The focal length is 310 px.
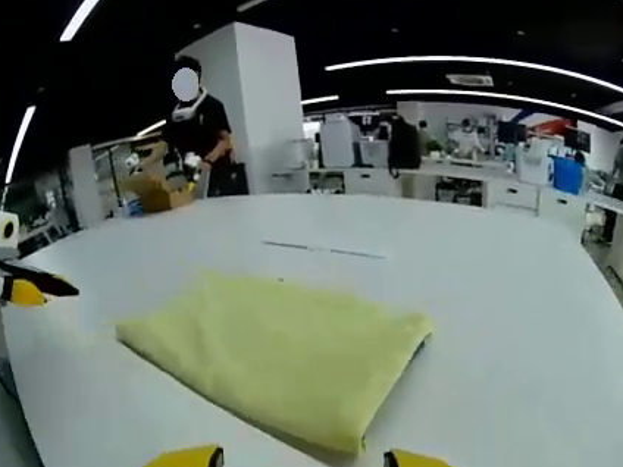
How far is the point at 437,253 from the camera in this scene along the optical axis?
556mm

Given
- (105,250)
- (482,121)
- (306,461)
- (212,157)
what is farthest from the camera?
(482,121)

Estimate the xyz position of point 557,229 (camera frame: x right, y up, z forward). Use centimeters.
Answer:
(73.2, 6.2, 72.4)

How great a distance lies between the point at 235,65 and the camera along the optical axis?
2.747 metres

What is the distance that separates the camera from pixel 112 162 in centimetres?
529.4

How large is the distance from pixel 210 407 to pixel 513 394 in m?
0.275

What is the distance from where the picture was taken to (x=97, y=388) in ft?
0.819

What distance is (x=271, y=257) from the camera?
598 millimetres

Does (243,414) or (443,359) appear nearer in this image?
(243,414)

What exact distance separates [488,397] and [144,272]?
2.112 ft

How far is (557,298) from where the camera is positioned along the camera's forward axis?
359 millimetres

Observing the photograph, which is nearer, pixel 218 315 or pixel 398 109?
pixel 218 315

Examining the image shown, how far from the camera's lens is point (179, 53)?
3.014 meters

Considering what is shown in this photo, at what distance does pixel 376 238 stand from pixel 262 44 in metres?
3.155

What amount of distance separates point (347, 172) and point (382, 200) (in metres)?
1.518

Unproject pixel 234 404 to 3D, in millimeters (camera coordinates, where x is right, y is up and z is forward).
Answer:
(-66, -143, 229)

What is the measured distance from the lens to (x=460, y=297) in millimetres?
389

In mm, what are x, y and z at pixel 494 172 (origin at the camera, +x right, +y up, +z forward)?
(1666, 651, 2499)

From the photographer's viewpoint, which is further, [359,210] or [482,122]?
[482,122]

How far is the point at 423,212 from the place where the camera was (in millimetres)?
902

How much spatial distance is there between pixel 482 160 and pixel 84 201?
24.148 feet

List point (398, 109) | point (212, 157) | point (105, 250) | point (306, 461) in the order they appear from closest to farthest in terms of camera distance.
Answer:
point (306, 461), point (105, 250), point (212, 157), point (398, 109)

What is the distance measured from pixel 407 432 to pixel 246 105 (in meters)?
3.136
